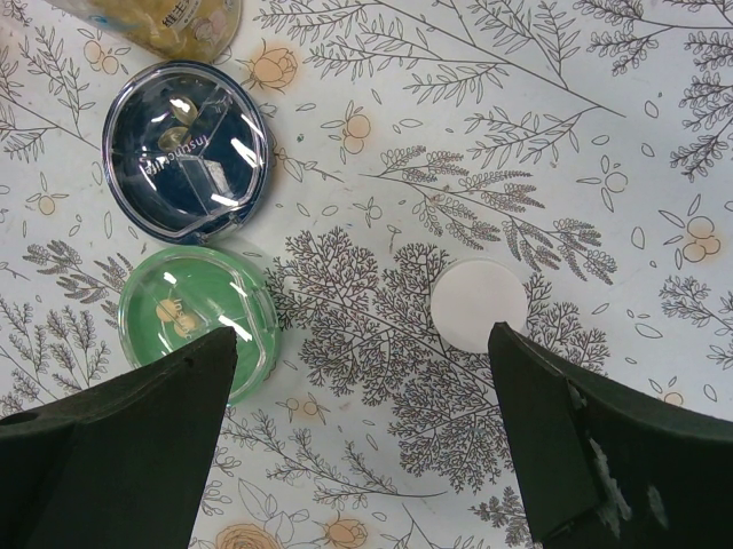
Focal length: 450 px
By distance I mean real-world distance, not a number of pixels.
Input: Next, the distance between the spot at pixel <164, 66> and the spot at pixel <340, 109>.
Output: The estimated distance from the spot at pixel <340, 109> to the spot at pixel <164, 66> is 7.3 centimetres.
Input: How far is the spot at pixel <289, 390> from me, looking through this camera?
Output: The spot at pixel <289, 390> lies at roughly 21.4 centimetres from the camera.
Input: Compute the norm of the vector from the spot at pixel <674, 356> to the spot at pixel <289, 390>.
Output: The actual distance between the spot at pixel <674, 356> and the spot at pixel <289, 390> is close to 16.8 centimetres.
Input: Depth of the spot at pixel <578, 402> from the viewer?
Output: The camera is separated from the spot at pixel <578, 402> by 8.7 centimetres.
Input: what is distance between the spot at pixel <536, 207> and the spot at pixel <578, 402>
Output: The distance from the spot at pixel <536, 207> to the spot at pixel <578, 402> is 11.3 centimetres.
